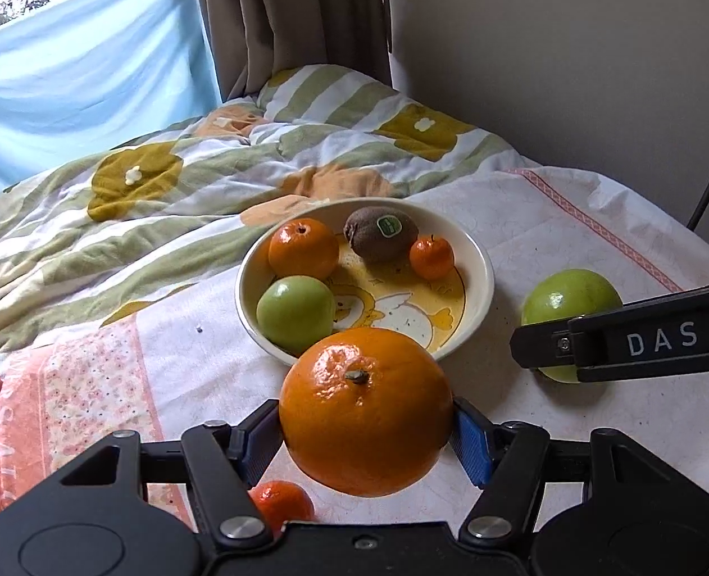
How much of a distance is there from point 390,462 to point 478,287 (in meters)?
0.222

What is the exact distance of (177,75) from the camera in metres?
1.239

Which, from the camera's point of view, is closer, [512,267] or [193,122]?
[512,267]

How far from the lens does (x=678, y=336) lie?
0.259 feet

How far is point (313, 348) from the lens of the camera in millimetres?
138

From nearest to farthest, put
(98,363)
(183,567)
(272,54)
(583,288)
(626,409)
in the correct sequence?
(183,567) < (583,288) < (626,409) < (98,363) < (272,54)

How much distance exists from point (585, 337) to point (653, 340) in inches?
0.85

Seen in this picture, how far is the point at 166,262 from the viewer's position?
66.4cm

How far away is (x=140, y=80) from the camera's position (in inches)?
46.33

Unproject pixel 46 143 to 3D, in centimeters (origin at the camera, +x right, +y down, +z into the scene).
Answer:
(-105.9, -51.3, 109.0)

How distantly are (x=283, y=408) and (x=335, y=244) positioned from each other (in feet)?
0.740

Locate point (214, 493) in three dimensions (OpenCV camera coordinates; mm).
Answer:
(-27, 39, 70)

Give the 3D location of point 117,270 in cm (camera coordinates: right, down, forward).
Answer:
(-44.0, -3.8, 69.1)

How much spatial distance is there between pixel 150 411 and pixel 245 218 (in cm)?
49.5

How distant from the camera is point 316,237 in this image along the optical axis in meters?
0.330

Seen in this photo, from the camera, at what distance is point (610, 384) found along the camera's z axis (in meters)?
0.263

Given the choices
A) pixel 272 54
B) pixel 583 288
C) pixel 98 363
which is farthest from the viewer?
pixel 272 54

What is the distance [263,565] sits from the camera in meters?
0.052

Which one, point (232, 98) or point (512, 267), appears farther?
point (232, 98)

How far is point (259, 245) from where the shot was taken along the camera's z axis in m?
0.350

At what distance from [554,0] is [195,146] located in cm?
89.6

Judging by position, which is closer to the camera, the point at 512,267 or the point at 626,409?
the point at 626,409

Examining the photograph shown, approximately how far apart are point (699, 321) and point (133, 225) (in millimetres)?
862
